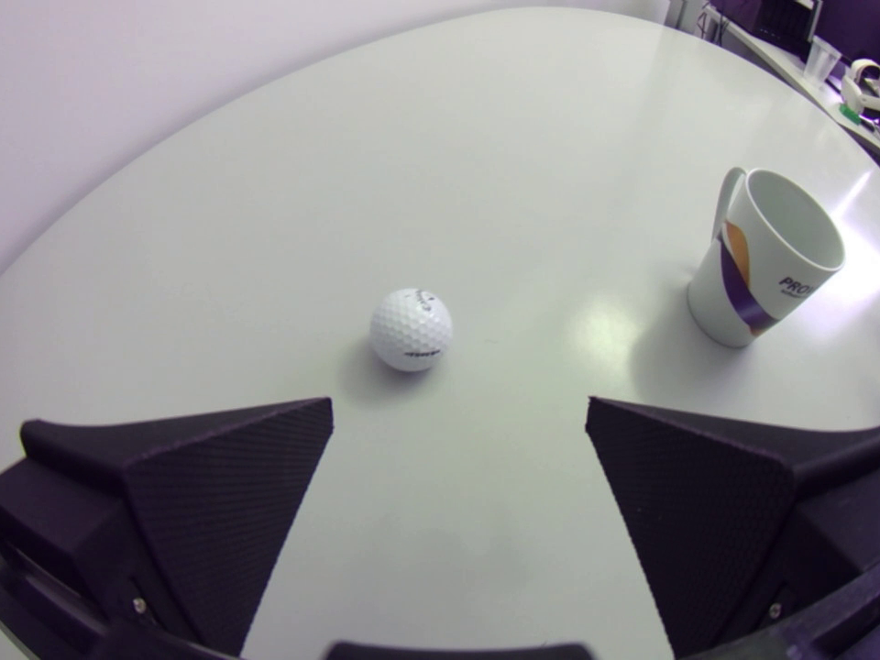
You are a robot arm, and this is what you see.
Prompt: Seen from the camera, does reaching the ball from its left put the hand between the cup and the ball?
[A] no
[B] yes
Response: A

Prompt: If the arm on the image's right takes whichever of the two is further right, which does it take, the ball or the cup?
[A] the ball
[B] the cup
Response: B

